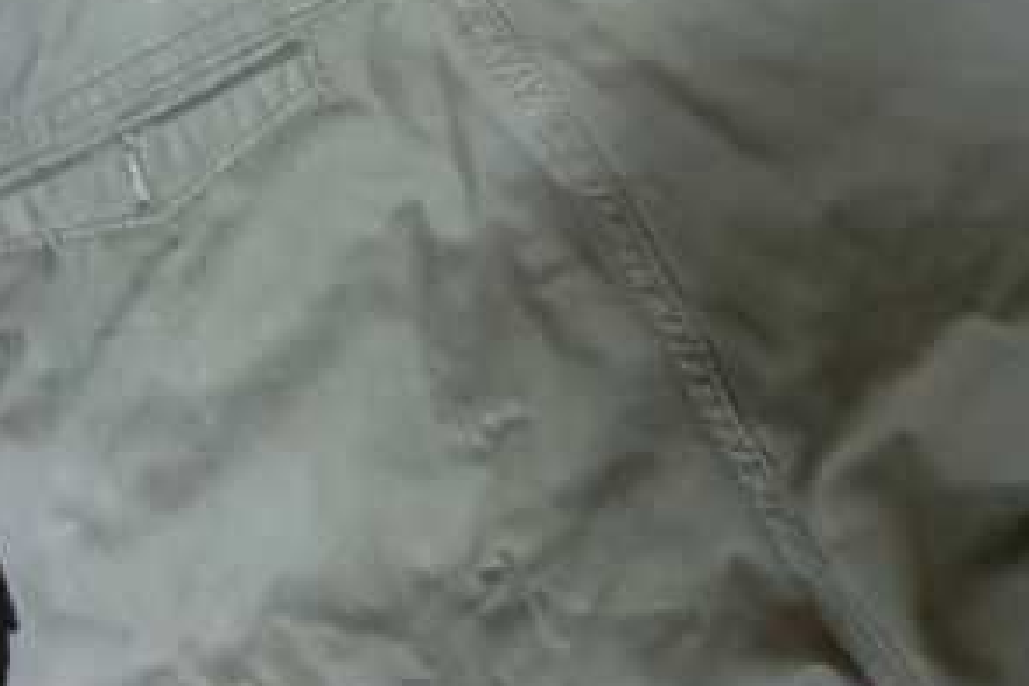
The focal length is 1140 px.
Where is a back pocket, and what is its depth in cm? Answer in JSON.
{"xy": [110, 169], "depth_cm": 33.2}
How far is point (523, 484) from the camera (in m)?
0.324
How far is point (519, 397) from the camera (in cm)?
32.2
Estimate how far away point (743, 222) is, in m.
0.305
